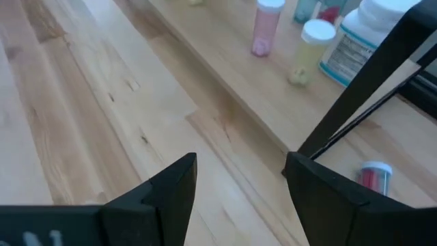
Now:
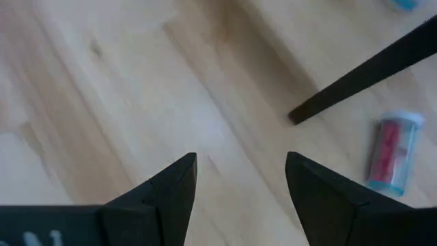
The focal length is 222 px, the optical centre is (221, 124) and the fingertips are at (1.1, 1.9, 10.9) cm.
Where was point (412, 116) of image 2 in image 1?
[384, 165]
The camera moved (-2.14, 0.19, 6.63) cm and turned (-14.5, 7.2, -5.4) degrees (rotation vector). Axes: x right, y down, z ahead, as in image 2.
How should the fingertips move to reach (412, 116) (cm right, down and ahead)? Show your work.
In image 1: (384, 165)
Lens distortion: small
Corrected for the turn = (384, 165) rotated by (14.5, -7.2, 5.4) degrees = (340, 120)
Parallax in x = 340 - 412 = -72 px
Pixels from centre = 340 - 221 = 119 px
Depth = (focal length * move right - pixels from centre * move ahead) / parallax = (222 * (-2.14) - 119 * 6.63) / (-72) = (-475.08 - 788.97) / (-72) = -1264.05 / (-72) = 17.6 cm
Right of the camera ≈ 15.4 cm
Down from the camera ≈ -0.7 cm
From the fingertips = (right, down, depth) - fingertips = (15.4, -0.7, 17.6) - (1.1, 1.9, 10.9) = (14.3, -2.6, 6.7) cm
Between the fingers? no
